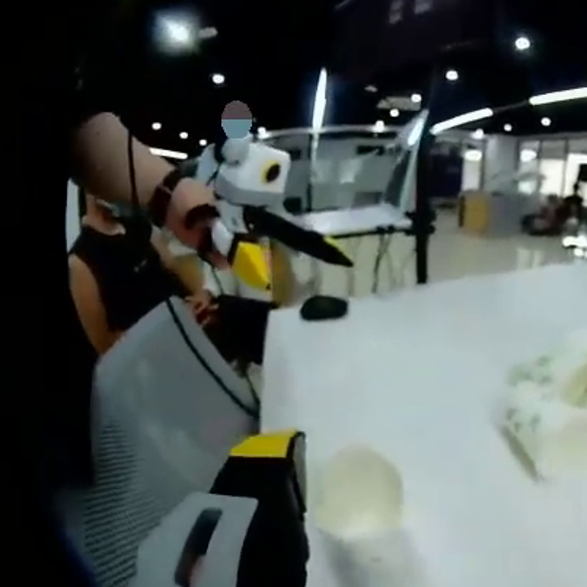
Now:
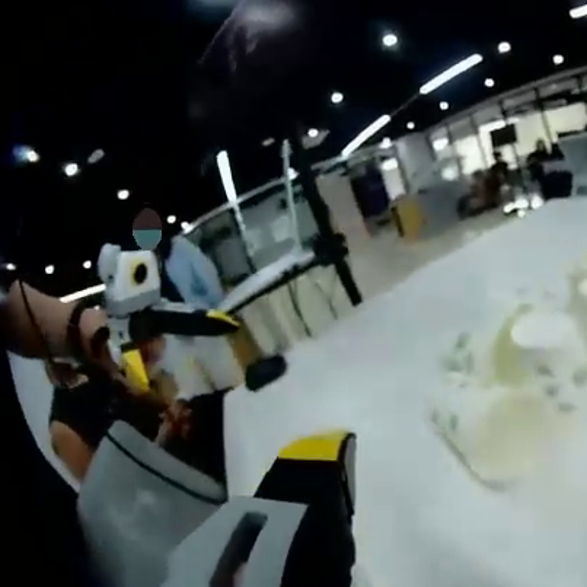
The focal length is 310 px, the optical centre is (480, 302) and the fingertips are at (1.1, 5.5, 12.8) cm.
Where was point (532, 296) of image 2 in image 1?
out of view
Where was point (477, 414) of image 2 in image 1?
[558, 423]
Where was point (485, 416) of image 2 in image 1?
[563, 427]
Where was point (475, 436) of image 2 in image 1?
[550, 439]
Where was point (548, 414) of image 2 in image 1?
out of view
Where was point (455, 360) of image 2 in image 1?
[533, 373]
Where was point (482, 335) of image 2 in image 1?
[564, 362]
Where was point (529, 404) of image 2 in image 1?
out of view
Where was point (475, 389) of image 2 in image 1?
[558, 403]
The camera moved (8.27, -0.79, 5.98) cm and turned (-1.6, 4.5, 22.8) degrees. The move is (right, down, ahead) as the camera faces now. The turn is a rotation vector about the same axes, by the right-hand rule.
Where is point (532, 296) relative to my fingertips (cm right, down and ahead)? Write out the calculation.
Match in image 1: out of view, so can't triangulate
Depth ≈ 32.8 cm
Right of the camera = (x - centre x) · depth / focal length = (532 - 480) · 32.8 / 310 = 5.5 cm
Down from the camera = (y - centre y) · depth / focal length = (296 - 302) · 32.8 / 310 = -0.6 cm
Offset = (right, down, depth) - fingertips = (5.5, -0.6, 32.8) - (1.1, 5.5, 12.8) = (4.4, -6.1, 20.0) cm
Between the fingers? no
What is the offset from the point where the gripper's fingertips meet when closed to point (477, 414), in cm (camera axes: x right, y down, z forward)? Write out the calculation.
Match in image 1: (558, 423)
Lens distortion: too large to triangulate
Depth ≈ 18.9 cm
Right of the camera ≈ -0.2 cm
Down from the camera ≈ 7.2 cm
Offset = (right, down, depth) - fingertips = (-0.2, 7.2, 18.9) - (1.1, 5.5, 12.8) = (-1.3, 1.7, 6.1) cm
Between the fingers? no
